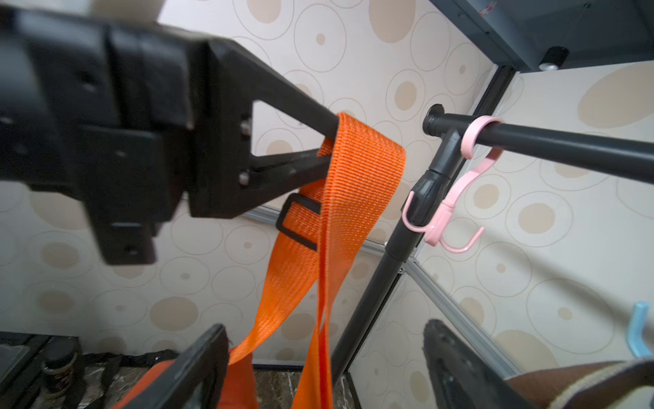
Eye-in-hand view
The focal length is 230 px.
Of point 352,132 and point 580,311, which is a longer way from the camera? point 580,311
what depth is point 345,179 at
Answer in inches. Number only. 4.2
Distance from camera to point 460,123 minus distance to point 313,107: what is it? Answer in inches. Number only. 4.2
Say the depth of point 509,200. Answer in inches. Number only. 19.2
Can you tell how far point 490,370 is from the camera? Answer in inches. Number only. 2.7
